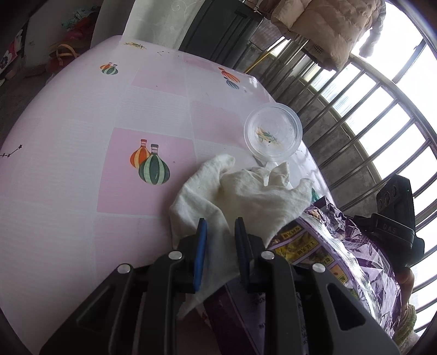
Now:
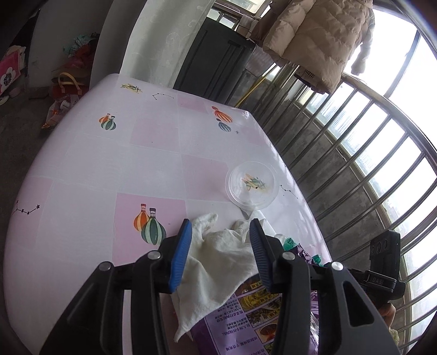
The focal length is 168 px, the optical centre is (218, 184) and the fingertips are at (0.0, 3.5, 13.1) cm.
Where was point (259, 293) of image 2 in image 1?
[294, 244]
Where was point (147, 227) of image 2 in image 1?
[147, 164]
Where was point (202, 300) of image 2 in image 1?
[223, 257]
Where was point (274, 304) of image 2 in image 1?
[316, 256]
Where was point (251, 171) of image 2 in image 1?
[263, 125]
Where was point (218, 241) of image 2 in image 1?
[236, 184]
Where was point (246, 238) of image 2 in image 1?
[268, 180]
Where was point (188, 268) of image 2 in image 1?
[205, 216]
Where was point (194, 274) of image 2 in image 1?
[212, 223]
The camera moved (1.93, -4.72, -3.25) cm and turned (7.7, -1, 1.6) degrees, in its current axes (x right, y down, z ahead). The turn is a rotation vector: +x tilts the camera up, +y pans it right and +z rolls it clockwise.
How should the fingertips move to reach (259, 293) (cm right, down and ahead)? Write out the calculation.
Same point in image 1: (294, 244)
Lens distortion: noticeable, but triangulation still works here
Without the rotation = (294, 244) rotated by (-7.7, 1, -1.6) degrees = (304, 269)
Shift in x = 304 - 259 = 45 px
Pixels from centre = 304 - 218 = 86 px
Depth = (focal length * move right - pixels from centre * move ahead) / shift = (168 * 1.93 - 86 * (-3.25)) / 45 = (324.24 - (-279.5)) / 45 = 603.74 / 45 = 13.4 cm
Right of the camera ≈ 4.0 cm
Down from the camera ≈ 10.5 cm
From the fingertips = (right, down, depth) - fingertips = (4.0, 10.5, 13.4) - (0.0, 3.5, 13.1) = (4.0, 7.0, 0.3) cm
Is that point where the fingertips would close? no
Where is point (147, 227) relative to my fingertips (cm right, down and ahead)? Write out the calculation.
Same point in image 1: (147, 164)
Lens distortion: too large to triangulate
Estimated depth ≈ 17.9 cm
Right of the camera ≈ -8.3 cm
Down from the camera ≈ 5.0 cm
From the fingertips = (right, down, depth) - fingertips = (-8.3, 5.0, 17.9) - (0.0, 3.5, 13.1) = (-8.3, 1.5, 4.8) cm
Is that point where the fingertips would close? no
